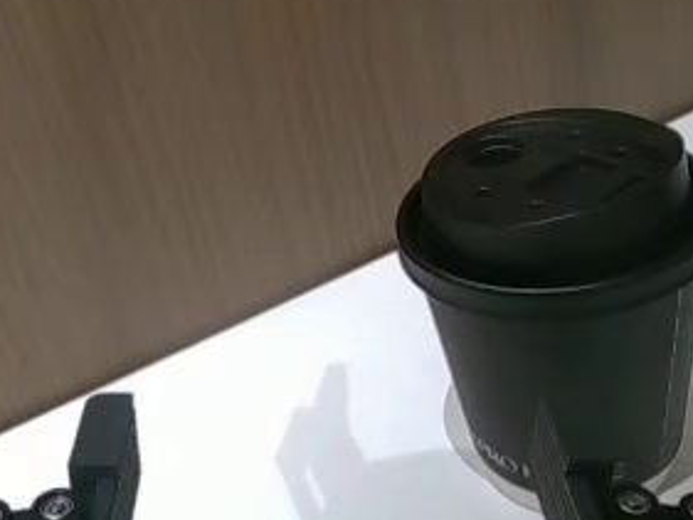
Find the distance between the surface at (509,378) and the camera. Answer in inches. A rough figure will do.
10 in.
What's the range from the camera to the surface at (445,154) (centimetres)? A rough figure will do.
26 cm.
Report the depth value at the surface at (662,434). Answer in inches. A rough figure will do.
11 in.
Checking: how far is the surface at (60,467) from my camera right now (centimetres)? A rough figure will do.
38 cm.
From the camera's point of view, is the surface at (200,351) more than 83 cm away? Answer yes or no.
No.
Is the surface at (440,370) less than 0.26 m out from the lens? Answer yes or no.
No.
